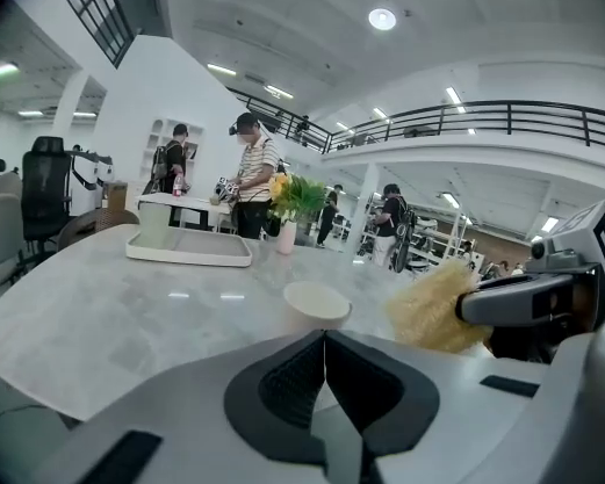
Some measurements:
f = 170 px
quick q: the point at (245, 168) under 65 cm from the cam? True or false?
False.

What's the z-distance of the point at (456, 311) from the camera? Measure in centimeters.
About 10.1 cm.

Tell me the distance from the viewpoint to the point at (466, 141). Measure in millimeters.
About 1812 mm.

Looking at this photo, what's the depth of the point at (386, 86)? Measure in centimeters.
About 299.4 cm.

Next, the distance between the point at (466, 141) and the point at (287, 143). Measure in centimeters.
About 418.8 cm.

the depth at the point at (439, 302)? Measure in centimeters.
About 11.3 cm.

